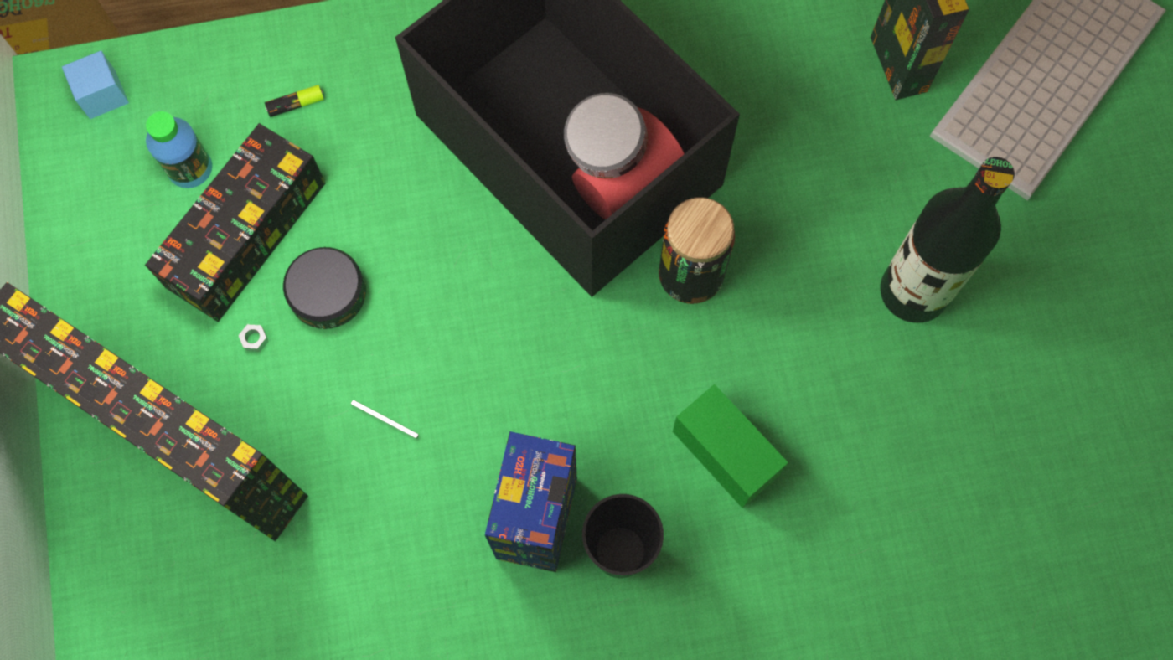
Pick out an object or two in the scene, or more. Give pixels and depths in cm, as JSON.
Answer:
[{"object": "block", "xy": [728, 446], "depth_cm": 129.2}, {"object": "cube", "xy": [95, 85], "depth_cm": 144.1}]

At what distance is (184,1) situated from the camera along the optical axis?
6.731 ft

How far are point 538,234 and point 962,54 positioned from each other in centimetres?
54.5

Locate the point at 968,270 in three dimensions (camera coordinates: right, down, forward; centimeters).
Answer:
(37.1, -5.7, 125.5)

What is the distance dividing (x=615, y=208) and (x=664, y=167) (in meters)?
0.068

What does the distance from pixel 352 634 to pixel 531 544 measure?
0.823 ft

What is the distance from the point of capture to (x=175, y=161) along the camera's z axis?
4.555 ft

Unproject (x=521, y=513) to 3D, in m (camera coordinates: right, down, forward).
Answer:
(-0.059, 0.168, 1.180)

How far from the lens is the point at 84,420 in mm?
1368

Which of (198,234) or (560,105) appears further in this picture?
(560,105)

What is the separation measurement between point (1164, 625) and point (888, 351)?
15.21 inches

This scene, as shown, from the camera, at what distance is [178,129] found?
1375 mm

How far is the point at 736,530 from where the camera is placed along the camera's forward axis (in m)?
1.330

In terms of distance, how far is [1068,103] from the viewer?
1.467m

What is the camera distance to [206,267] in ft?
4.412

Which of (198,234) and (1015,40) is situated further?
(1015,40)

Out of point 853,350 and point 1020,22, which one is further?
point 1020,22

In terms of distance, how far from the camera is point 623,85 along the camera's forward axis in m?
1.468
